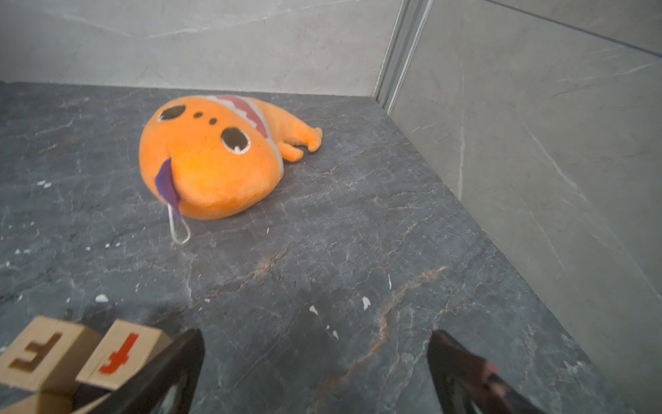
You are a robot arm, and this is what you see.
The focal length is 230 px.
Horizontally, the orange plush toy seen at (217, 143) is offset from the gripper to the left.
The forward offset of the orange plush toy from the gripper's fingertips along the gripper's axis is 11.2 cm.
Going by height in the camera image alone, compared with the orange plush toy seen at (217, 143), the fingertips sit lower.
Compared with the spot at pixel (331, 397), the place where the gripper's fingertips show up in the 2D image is higher.
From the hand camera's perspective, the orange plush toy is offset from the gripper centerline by 5.0 cm up.
